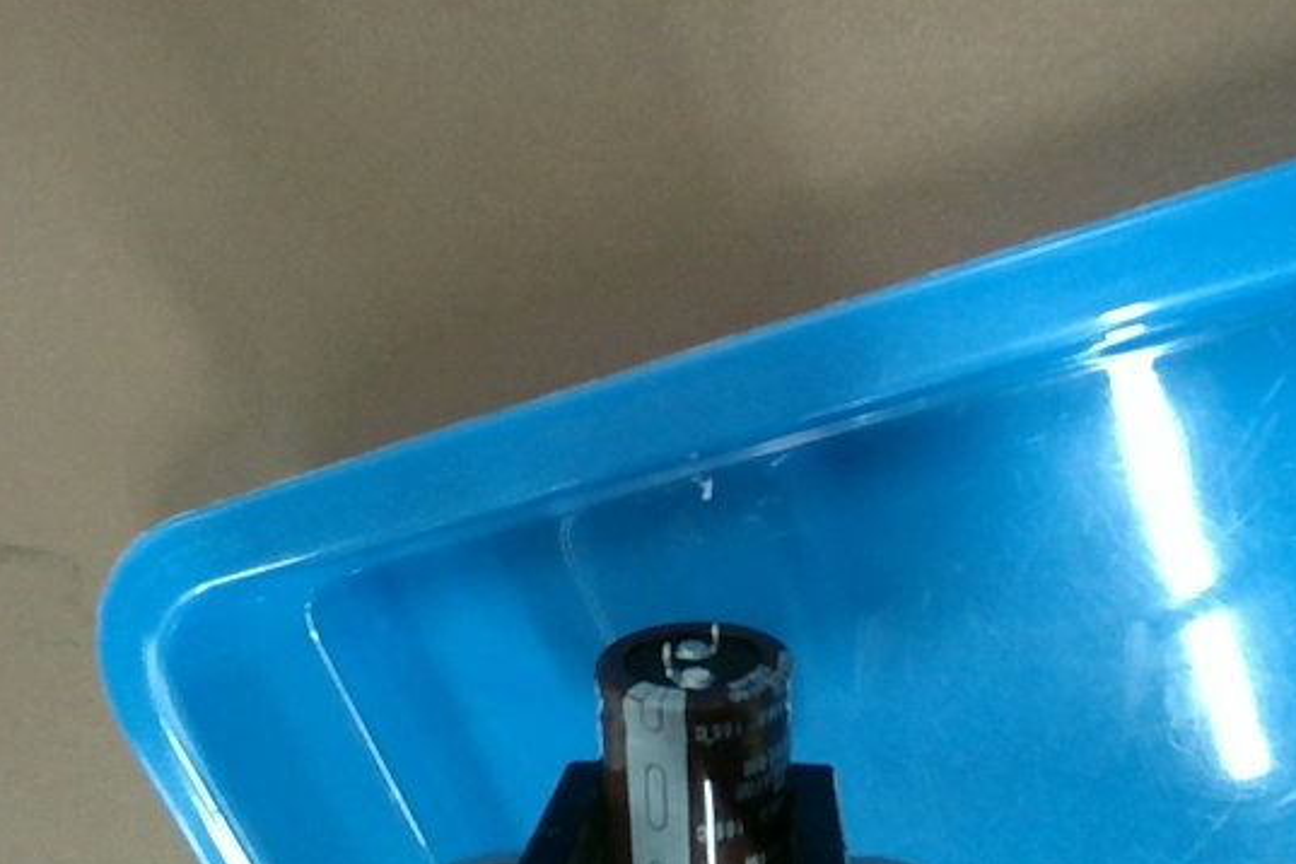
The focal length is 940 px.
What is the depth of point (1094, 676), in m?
0.168
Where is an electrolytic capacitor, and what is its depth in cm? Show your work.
Pixel: (693, 792)
Endpoints: (606, 797), (785, 797)
Size in pixels = 785 − 606 = 179 px
True size ≈ 2.6 cm
Depth = focal length × true size / size in pixels = 940 × 2.6 / 179 = 13.7 cm
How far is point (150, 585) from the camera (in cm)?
15.8
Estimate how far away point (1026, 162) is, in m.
0.144
